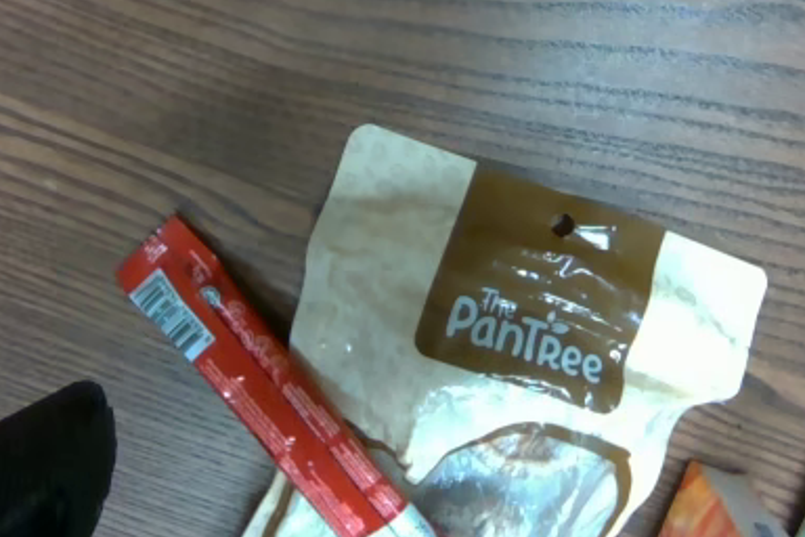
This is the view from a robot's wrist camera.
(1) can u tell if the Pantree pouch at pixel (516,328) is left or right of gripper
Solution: Right, no doubt.
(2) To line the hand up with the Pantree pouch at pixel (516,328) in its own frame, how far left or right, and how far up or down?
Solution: The gripper should go 18 mm right and 67 mm down.
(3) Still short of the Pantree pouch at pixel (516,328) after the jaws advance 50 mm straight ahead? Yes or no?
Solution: yes
